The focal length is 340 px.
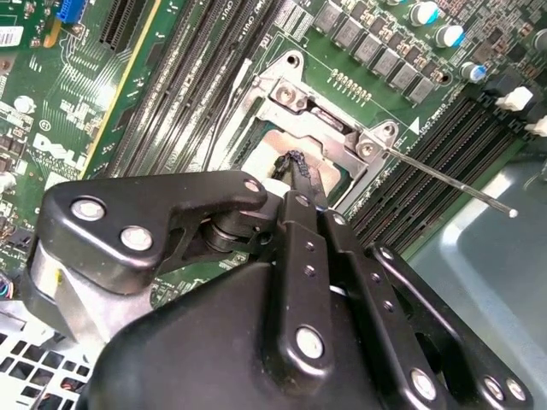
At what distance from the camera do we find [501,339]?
0.14 m

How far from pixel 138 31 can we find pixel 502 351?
7.76 inches

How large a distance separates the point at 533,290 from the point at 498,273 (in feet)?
0.06

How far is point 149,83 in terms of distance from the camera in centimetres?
14.7

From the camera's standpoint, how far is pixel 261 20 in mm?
140

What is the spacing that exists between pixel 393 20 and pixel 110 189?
13.1 cm

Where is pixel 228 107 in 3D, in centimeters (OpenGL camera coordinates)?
(-2.0, 4.4, -15.5)

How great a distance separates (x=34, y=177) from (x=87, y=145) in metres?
0.04

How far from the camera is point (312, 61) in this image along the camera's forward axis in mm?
148

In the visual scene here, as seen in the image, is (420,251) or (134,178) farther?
(420,251)

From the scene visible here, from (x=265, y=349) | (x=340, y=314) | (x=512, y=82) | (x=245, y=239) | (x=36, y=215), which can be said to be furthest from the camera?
(x=36, y=215)

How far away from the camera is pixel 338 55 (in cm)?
14.7

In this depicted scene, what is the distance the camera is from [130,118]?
0.499ft

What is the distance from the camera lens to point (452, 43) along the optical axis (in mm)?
138

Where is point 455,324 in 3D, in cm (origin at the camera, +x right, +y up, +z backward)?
(5.6, -3.7, -10.3)

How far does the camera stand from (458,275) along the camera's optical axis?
0.17 meters

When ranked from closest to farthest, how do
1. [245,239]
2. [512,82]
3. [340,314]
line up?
[340,314], [245,239], [512,82]

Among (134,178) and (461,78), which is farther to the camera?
(461,78)

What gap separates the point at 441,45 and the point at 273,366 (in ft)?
0.48

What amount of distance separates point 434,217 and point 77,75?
0.19 metres

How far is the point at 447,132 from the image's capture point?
163mm

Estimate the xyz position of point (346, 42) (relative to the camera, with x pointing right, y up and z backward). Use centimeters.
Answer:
(3.1, 6.6, -13.9)

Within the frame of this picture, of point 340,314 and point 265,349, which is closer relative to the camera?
point 265,349
